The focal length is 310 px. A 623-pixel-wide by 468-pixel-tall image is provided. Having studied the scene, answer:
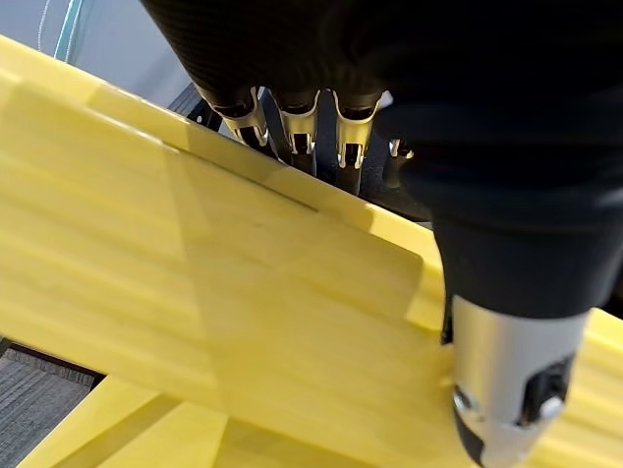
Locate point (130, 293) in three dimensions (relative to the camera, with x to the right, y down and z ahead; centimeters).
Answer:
(-5.1, 1.7, 8.7)

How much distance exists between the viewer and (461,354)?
6.8 cm

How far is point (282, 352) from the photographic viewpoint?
0.090 meters

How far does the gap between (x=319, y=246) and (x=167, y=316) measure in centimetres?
4.8

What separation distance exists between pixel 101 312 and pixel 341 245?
7.1 cm

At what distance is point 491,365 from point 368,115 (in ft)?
0.343

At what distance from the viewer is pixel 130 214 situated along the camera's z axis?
0.274ft

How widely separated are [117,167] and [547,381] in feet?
0.363

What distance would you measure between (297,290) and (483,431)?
56 millimetres

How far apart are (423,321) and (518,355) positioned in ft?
0.100

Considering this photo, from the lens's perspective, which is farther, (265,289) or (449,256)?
(265,289)

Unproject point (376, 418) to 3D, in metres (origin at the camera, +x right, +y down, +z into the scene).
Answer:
(0.021, 0.059, 0.094)

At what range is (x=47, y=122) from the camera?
8.0 centimetres

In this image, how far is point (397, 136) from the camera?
6.2 centimetres

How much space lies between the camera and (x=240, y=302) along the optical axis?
8.7 cm

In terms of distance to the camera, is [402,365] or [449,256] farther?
[402,365]

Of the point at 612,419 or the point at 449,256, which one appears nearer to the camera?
the point at 449,256

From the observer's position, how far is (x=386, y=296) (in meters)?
0.087

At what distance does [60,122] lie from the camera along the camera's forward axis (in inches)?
3.14

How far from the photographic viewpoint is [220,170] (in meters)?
0.081

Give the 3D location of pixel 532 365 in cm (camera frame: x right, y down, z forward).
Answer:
(4.4, 2.6, 5.9)
